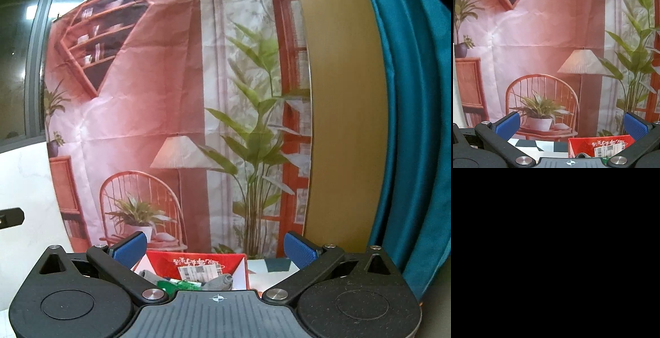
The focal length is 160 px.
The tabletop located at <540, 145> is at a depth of 733 mm.
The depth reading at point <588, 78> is 771 mm.
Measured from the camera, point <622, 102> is 782 mm away.
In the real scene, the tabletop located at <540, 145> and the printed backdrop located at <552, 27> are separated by 565 mm, point to point.
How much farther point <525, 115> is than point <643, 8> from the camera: 226 mm.
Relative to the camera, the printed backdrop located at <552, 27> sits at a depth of 727 mm.
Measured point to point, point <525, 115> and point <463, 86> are 430 mm apart.
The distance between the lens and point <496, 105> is 874 mm.
